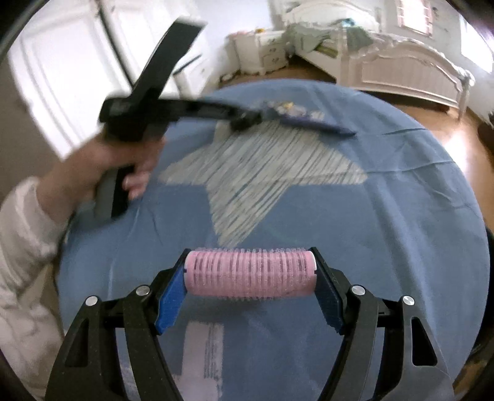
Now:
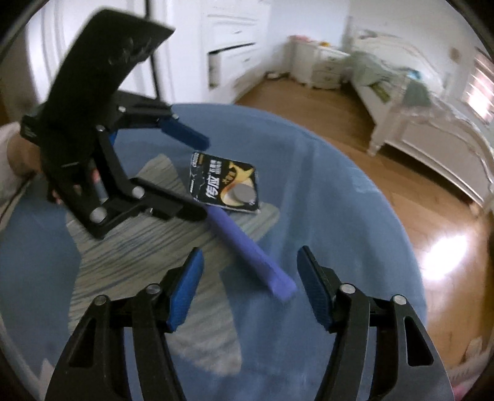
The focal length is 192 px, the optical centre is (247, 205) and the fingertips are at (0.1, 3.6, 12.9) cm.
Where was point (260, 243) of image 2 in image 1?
[324, 124]
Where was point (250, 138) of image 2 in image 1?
[275, 93]
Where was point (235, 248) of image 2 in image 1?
[314, 127]
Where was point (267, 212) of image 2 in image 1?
[316, 113]
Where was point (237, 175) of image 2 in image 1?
[287, 105]
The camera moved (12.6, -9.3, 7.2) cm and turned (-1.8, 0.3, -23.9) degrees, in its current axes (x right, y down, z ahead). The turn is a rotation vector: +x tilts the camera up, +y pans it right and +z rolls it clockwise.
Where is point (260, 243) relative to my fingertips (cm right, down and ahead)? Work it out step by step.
Same point in image 1: (324, 124)
Lens distortion: too large to triangulate
Estimated depth ~ 14.5 cm
Right of the camera = (x - centre x) * depth / focal length = (260 - 247) * 14.5 / 192 = 1.0 cm
Down from the camera = (y - centre y) * depth / focal length = (243 - 205) * 14.5 / 192 = 2.9 cm
From the fingertips = (right, down, depth) - fingertips = (1.0, 2.9, 14.5) - (0.1, 3.6, 12.9) = (0.9, -0.7, 1.6) cm
Would the fingertips close on that exact spot? no
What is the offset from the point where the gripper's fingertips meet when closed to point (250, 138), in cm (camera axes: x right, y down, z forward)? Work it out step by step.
Same point in image 1: (275, 93)
Lens distortion: too large to triangulate
Estimated depth ~ 21.7 cm
Right of the camera ~ 0.3 cm
Down from the camera ~ -8.0 cm
From the fingertips = (right, down, depth) - fingertips = (0.3, -8.0, 21.7) - (0.1, 3.6, 12.9) = (0.2, -11.6, 8.8) cm
Would the fingertips close on that exact spot? no
